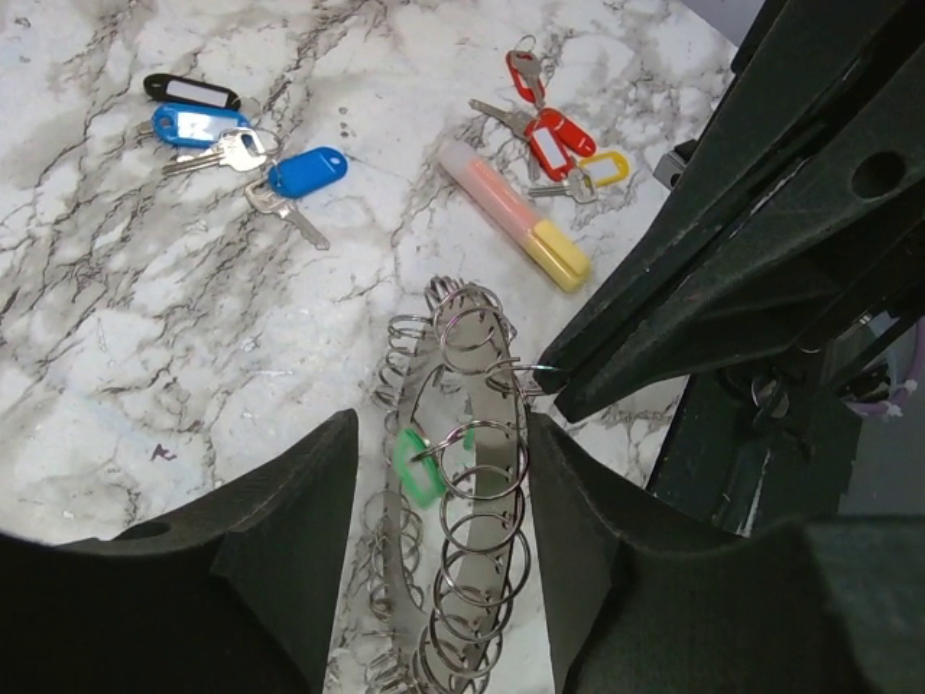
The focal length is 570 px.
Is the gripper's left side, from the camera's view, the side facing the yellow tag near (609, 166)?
no
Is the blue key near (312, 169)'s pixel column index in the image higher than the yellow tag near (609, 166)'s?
no
